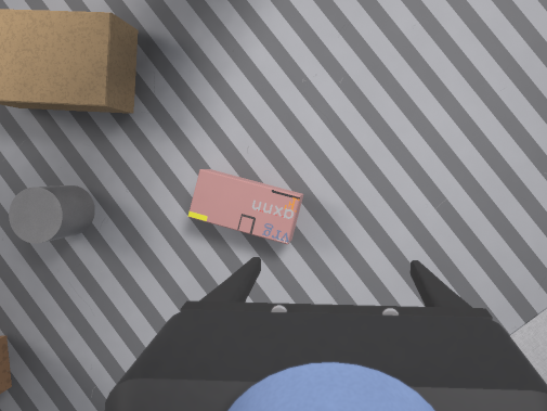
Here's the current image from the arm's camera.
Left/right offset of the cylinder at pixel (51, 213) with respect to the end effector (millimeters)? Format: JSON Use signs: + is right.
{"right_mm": -200}
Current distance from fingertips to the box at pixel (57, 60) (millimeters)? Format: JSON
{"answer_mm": 243}
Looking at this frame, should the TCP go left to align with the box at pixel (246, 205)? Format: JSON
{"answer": true}
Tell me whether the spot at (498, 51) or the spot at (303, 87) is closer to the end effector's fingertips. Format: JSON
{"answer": "spot at (303, 87)"}
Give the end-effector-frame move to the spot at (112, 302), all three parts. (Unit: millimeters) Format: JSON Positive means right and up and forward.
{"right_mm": -177, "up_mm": -77, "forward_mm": 98}
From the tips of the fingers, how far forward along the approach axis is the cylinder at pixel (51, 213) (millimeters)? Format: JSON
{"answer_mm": 79}
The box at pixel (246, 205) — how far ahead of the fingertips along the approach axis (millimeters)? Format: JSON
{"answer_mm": 87}
